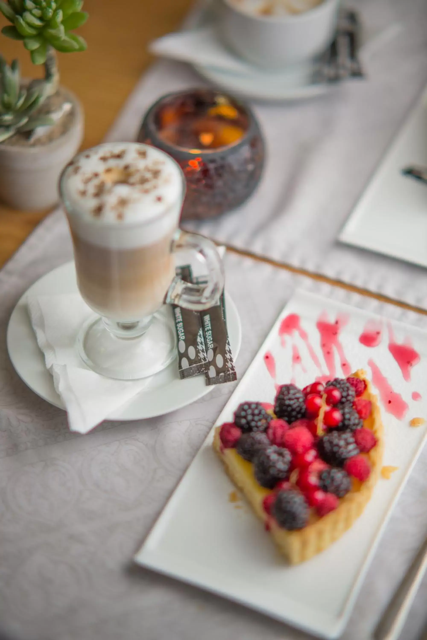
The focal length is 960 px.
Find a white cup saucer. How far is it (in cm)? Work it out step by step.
Pixel: (145, 400)
Endpoints: (9, 329), (212, 388)
Apparent size = √((212 − 9)² + (388 − 329)²) = 211 px
Real size ≈ 13.5 cm
Distance from the camera = focal length × real size / apparent size = 960 × 13.5 / 211 = 61.4 cm
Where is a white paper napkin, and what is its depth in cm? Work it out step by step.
Pixel: (69, 365)
Endpoints: (42, 296), (104, 419)
Apparent size = √((104 − 42)² + (419 − 296)²) = 138 px
Real size ≈ 8.7 cm
Distance from the camera = focal length × real size / apparent size = 960 × 8.7 / 138 = 60.5 cm
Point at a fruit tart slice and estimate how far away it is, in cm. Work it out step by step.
Pixel: (305, 460)
Endpoints: (274, 541), (359, 370)
Apparent size = √((359 − 274)² + (541 − 370)²) = 191 px
Real size ≈ 11.1 cm
Distance from the camera = focal length × real size / apparent size = 960 × 11.1 / 191 = 55.8 cm
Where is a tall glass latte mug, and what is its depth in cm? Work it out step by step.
Pixel: (132, 256)
Endpoints: (121, 143), (142, 377)
Apparent size = √((142 − 121)² + (377 − 143)²) = 235 px
Real size ≈ 13.9 cm
Distance from the camera = focal length × real size / apparent size = 960 × 13.9 / 235 = 56.8 cm
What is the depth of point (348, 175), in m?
0.783
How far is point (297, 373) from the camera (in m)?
0.637
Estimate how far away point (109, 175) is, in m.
0.551
